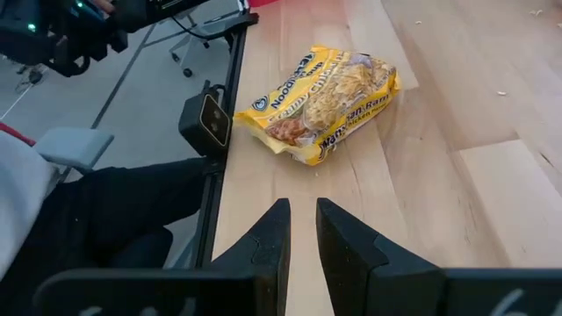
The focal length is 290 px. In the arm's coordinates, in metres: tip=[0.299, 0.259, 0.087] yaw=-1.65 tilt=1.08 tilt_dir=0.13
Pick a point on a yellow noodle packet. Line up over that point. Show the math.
Yellow noodle packet: at (340, 88)
Going straight down, the gripper lands at: (352, 283)
Gap right in the image ≈ 0.019 m, after correcting for the viewing angle (in raw pixels, the point is left of the landing spot)
Gap up in the image ≈ 0.143 m
Image right, in the arm's axes = (cos(yaw), sin(yaw)) = (cos(-1.65), sin(-1.65)) = (-0.079, -0.997)
Image up, in the arm's axes = (-sin(yaw), cos(yaw)) = (0.997, -0.079)
Move = gap right × image right + gap up × image up = 0.019 × (-0.079, -0.997) + 0.143 × (0.997, -0.079) = (0.141, -0.030) m
New position = tip + move = (0.299, 0.259) + (0.141, -0.030) = (0.440, 0.229) m
Distance to move = √(0.141² + (-0.030)²) = 0.144 m
Lined up before moving (within 0.02 m)? 0.144 ≥ 0.02, so no
